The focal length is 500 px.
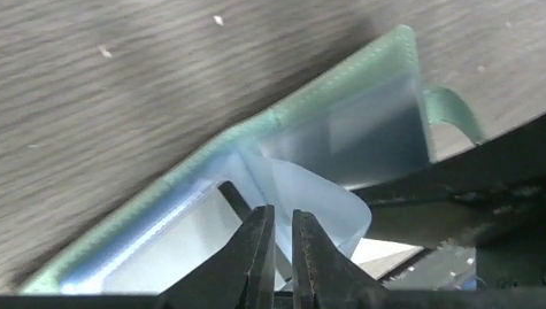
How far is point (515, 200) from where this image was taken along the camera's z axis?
0.496 feet

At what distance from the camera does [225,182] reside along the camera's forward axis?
6.93 inches

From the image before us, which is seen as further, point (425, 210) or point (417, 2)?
point (417, 2)

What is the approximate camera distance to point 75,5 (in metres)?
0.13

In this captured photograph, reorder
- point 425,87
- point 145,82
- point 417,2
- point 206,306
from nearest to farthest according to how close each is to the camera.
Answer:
point 206,306, point 145,82, point 417,2, point 425,87

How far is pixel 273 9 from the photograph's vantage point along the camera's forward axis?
0.521 feet

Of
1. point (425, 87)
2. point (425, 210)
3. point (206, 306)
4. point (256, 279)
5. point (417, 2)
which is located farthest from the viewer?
point (425, 87)

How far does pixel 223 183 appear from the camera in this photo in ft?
0.58

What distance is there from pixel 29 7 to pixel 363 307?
0.12 metres

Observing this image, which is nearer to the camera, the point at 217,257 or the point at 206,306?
the point at 206,306

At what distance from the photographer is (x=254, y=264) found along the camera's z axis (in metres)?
0.10

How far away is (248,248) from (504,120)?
21.6 centimetres

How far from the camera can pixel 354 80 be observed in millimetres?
180

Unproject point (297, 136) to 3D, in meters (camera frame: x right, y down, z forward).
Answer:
(0.009, -0.007, 0.177)

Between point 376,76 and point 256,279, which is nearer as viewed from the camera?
point 256,279

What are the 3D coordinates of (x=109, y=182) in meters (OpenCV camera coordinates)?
(-0.051, 0.009, 0.157)

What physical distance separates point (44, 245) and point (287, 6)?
0.11 m

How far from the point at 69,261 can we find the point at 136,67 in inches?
2.61

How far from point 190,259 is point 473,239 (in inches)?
4.17

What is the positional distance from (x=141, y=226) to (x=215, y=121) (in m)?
0.04

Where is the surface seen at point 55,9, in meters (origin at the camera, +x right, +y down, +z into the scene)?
(-0.054, -0.036, 0.125)

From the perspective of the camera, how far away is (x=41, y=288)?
159mm

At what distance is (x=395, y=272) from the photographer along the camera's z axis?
287 millimetres
